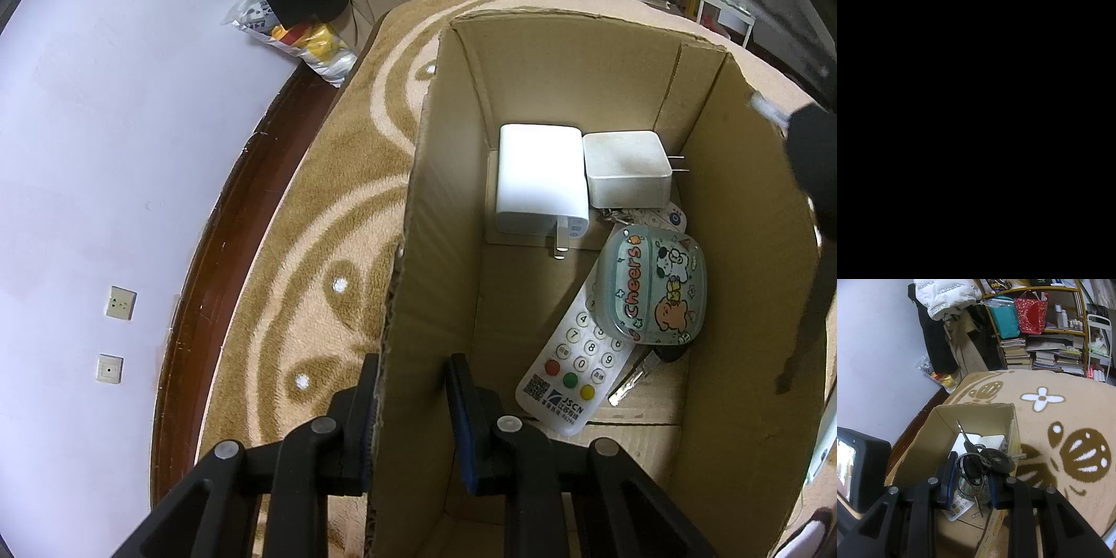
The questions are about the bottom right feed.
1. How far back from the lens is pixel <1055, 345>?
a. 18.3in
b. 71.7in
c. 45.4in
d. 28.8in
d
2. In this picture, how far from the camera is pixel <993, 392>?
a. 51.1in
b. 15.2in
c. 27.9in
b
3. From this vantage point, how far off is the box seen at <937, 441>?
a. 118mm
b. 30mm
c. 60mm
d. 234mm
d
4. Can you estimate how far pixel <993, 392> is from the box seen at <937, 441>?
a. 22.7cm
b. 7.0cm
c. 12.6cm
a
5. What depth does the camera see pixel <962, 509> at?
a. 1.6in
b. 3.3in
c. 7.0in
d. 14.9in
c
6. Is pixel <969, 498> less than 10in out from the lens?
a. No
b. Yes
b
